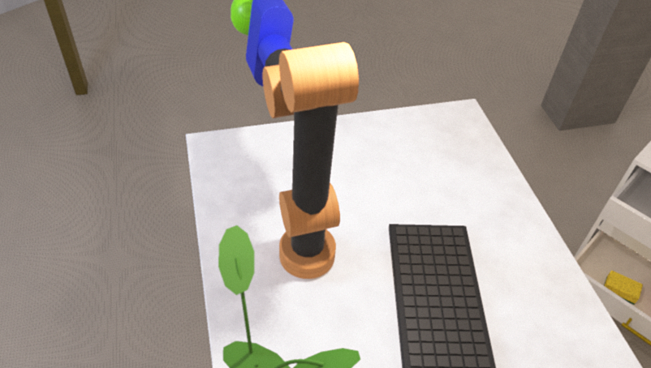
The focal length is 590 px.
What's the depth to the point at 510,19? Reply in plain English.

The depth of the point at 510,19 is 275.7 cm.

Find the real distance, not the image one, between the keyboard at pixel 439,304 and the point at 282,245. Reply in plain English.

The estimated distance from the point at 282,245 to the keyboard at pixel 439,304 is 25.5 cm.

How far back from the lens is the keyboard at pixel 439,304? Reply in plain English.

The distance between the lens and the keyboard at pixel 439,304 is 88.4 cm.

